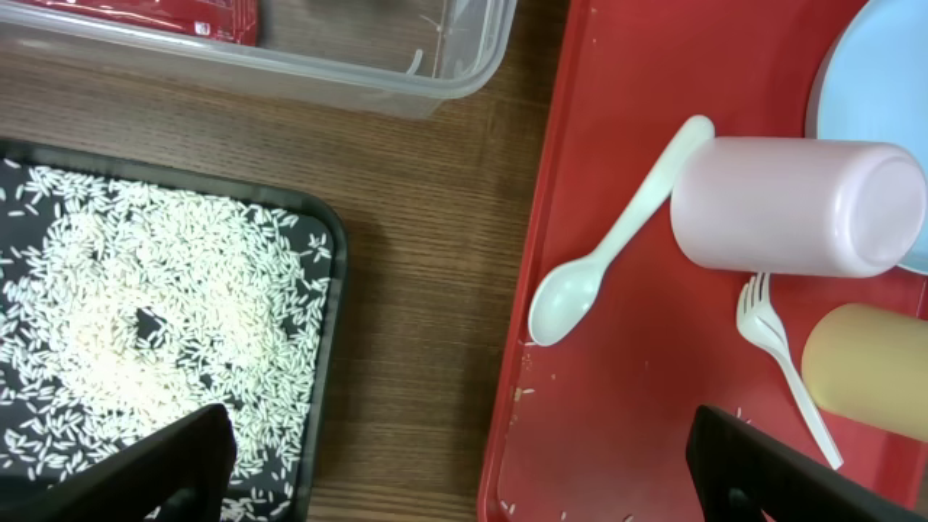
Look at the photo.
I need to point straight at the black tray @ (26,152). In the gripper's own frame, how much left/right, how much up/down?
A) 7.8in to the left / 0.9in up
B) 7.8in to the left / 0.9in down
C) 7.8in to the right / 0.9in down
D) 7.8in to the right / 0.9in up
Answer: A
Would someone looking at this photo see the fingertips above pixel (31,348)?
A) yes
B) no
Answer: B
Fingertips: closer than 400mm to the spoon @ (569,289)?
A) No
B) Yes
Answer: B
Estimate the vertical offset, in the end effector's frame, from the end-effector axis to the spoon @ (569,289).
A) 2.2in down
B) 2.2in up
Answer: A
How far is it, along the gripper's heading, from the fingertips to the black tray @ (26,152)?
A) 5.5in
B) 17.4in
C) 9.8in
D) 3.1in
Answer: A
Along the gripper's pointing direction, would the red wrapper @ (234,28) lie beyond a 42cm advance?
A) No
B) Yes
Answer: A
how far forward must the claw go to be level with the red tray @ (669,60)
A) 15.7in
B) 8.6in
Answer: B
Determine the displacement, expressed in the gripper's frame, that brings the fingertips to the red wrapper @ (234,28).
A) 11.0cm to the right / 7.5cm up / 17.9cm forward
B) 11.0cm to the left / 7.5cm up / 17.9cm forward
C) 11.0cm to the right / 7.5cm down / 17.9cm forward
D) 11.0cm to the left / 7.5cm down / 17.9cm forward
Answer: B
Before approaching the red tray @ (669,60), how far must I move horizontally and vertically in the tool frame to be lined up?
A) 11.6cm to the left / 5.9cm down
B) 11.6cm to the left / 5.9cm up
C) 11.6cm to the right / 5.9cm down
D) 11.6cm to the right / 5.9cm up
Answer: D
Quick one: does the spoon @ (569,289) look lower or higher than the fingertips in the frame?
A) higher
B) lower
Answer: A
